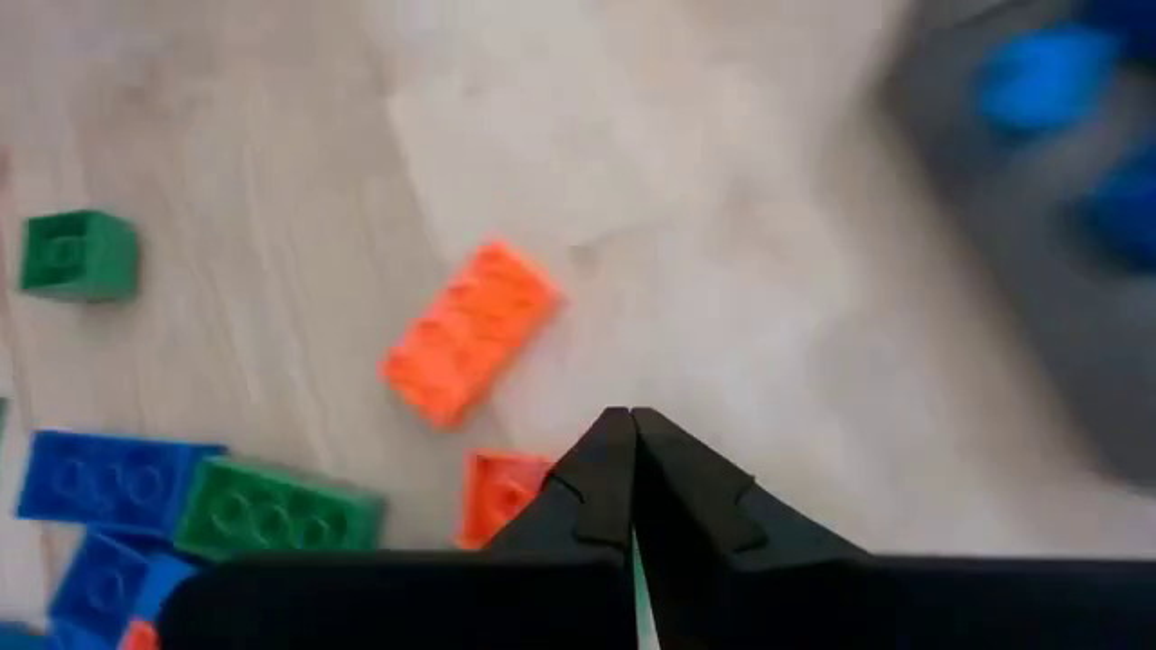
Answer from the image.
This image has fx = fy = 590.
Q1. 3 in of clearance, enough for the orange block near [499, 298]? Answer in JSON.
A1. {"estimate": true}

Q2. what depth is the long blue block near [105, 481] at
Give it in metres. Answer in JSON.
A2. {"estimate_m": 0.212}

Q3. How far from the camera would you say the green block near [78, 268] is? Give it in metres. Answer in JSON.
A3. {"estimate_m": 0.234}

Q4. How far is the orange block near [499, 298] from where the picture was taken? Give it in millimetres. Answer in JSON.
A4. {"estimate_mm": 206}

